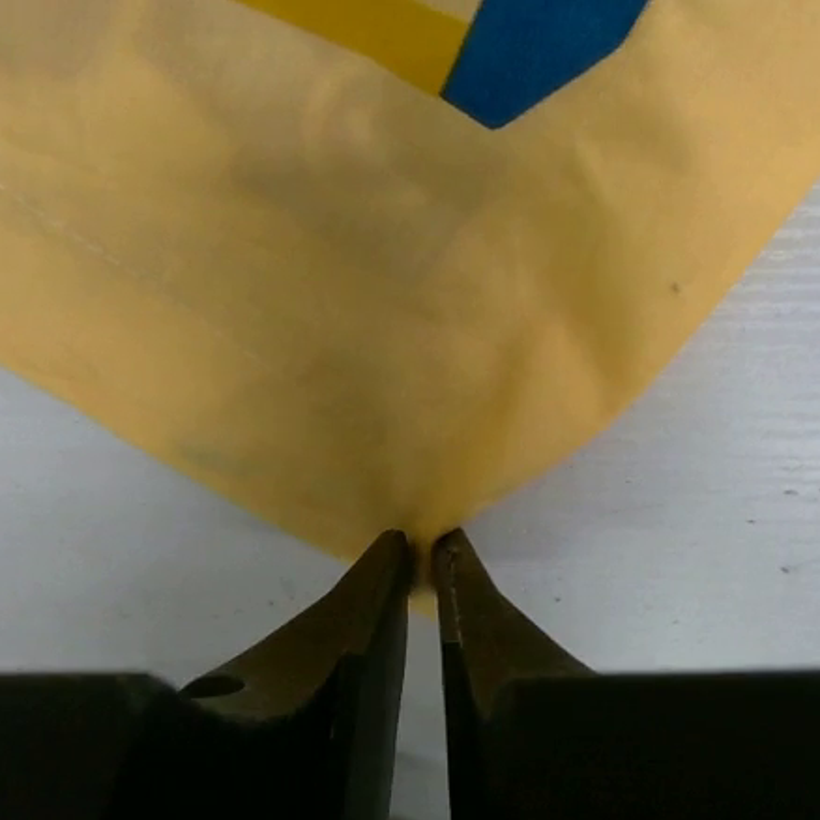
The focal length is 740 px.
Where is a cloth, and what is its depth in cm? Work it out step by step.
Location: (356, 304)
Edge pixels: (389, 72), (389, 527)
Size in the image = 527 - 72 = 455 px
Real size ~ 8.1 cm
Distance from the camera = focal length * real size / size in the image = 740 * 8.1 / 455 = 13.2 cm
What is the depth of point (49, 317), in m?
0.14
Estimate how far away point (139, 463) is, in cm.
15.1
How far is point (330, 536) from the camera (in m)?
0.15
